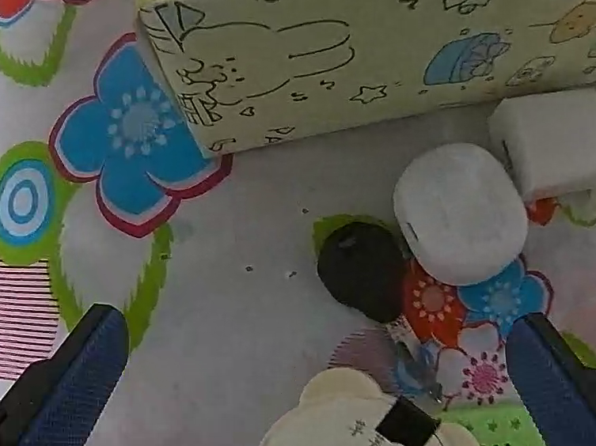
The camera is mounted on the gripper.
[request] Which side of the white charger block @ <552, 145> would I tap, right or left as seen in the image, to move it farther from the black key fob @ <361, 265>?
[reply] Left
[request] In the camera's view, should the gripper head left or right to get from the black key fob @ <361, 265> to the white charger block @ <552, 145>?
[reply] Right
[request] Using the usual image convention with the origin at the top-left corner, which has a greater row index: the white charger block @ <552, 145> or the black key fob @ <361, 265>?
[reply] The black key fob
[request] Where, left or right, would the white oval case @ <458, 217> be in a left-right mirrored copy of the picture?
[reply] Left
